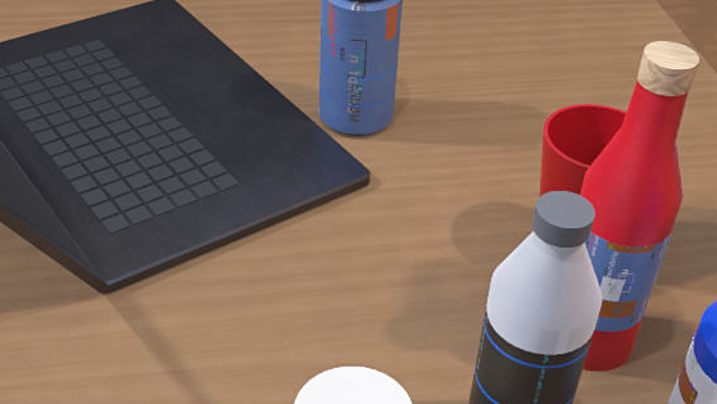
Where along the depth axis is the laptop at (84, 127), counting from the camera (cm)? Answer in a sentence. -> Its depth is about 83.5 cm.
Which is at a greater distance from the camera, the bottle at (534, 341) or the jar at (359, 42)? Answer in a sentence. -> The jar is more distant.
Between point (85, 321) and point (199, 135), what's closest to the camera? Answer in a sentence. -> That would be point (85, 321).
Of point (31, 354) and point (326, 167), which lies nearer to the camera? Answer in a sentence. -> The closer one is point (31, 354).
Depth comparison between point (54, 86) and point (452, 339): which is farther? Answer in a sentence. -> My answer is point (54, 86).
